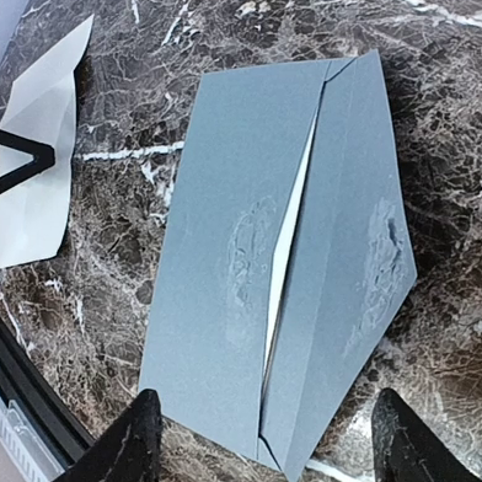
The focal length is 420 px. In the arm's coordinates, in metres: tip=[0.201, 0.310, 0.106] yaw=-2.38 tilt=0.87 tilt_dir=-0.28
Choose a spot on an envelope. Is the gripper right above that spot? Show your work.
Envelope: at (285, 276)
Going straight down, the gripper lands at: (378, 363)
Gap right in the image: about -0.046 m
Gap up in the image: about 0.043 m
Image right, in the arm's axes = (cos(yaw), sin(yaw)) = (cos(-2.38), sin(-2.38)) = (-0.724, -0.690)
Image up, in the arm's axes = (-sin(yaw), cos(yaw)) = (0.690, -0.724)
Move = gap right * image right + gap up * image up = -0.046 * (-0.724, -0.690) + 0.043 * (0.690, -0.724) = (0.063, 0.001) m
Goal = tip + move = (0.201, 0.310) + (0.063, 0.001) = (0.264, 0.311) m
Length of the move = sqrt(0.063^2 + 0.001^2) = 0.063 m
Lined up (within 0.02 m)? 0.063 >= 0.02, so no
